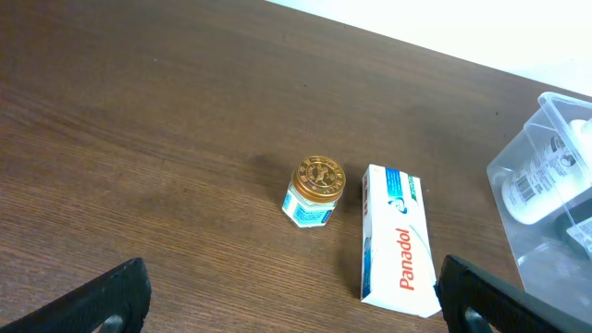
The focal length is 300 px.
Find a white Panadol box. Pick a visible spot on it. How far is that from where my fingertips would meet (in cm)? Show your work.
Where the fingertips would meet: pixel (294, 273), depth ~ 9.5 cm
White Panadol box: pixel (398, 265), depth ~ 21.7 cm
Ahead = object depth - fingertip depth = 21.7 - 9.5 = 12.2 cm
Right of the fingertips ~ 7.4 cm
Down from the fingertips ~ 3.7 cm
Distance = sqrt(ahead**2 + right**2 + down**2) = sqrt(12.2**2 + 7.4**2 + 3.7**2) = 14.7 cm
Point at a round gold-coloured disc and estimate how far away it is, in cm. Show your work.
Pixel: (319, 175)
Edges: (297, 168), (341, 190)
Span in the image = sqrt((341 - 297)**2 + (190 - 168)**2) = 49 px
Physical span ~ 3.7 cm
Distance = focal length * physical span / span in the image = 300 * 3.7 / 49 = 22.7 cm
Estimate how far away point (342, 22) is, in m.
0.557
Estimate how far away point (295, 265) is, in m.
0.231
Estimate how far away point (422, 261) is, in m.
0.223
